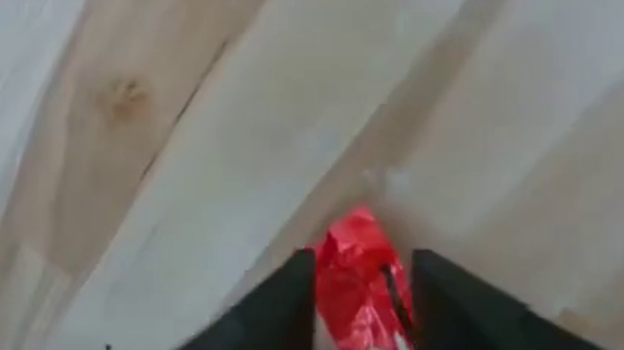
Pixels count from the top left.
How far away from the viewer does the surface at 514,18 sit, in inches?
5.1 in
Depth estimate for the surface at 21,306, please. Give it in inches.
7.4 in
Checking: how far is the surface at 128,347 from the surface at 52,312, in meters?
0.032 m
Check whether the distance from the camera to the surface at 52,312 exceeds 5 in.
yes
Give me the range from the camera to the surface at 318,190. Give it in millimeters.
155 mm
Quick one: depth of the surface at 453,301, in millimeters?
77 mm
